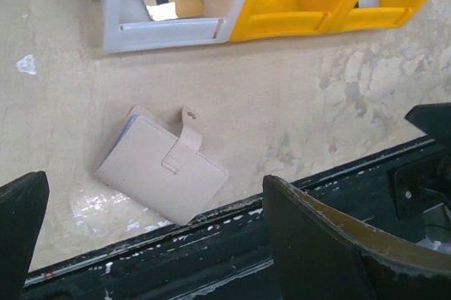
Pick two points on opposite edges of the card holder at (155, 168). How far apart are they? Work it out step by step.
Real size ≈ 10.5 cm
Opposite edges: (122, 132), (219, 187)
Size in pixels = √((219 - 122)² + (187 - 132)²) = 112 px
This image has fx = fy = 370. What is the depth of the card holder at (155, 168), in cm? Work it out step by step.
Distance = focal length × real size / size in pixels = 370 × 10.5 / 112 = 34.7 cm
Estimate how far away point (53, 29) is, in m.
0.322
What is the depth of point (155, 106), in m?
0.360
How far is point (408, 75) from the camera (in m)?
0.489
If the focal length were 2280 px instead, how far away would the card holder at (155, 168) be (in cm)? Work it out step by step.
Distance = focal length × real size / size in pixels = 2280 × 10.5 / 112 = 213.8 cm
